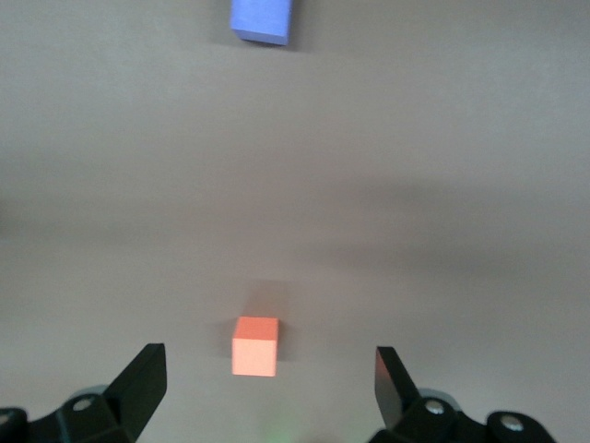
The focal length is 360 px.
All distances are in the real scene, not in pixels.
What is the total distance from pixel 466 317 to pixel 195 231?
0.440 m

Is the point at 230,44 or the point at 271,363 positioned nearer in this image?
the point at 230,44

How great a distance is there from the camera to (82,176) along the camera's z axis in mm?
490

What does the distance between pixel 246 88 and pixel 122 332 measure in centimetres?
42.6

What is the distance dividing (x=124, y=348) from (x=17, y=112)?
37.8cm

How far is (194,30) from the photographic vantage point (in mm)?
435

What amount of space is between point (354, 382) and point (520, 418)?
54.9cm

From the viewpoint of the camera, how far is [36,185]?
0.494m

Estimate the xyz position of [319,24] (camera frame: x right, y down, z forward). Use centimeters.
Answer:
(2.7, -24.3, 43.3)

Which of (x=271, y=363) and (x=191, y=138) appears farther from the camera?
(x=271, y=363)

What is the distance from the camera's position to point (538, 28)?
435 millimetres

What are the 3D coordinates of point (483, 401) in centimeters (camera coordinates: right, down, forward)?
(32.3, 31.1, 61.4)

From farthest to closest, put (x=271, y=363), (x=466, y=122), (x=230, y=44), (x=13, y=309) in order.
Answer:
(x=13, y=309), (x=271, y=363), (x=466, y=122), (x=230, y=44)

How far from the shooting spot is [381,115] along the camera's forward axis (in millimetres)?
467

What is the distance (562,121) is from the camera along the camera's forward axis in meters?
0.469

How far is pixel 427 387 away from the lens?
604 mm

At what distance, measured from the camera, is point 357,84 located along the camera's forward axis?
45.5cm

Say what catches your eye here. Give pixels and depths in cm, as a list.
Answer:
- purple block [263, 21]: 37.9 cm
- orange block [255, 346]: 51.0 cm
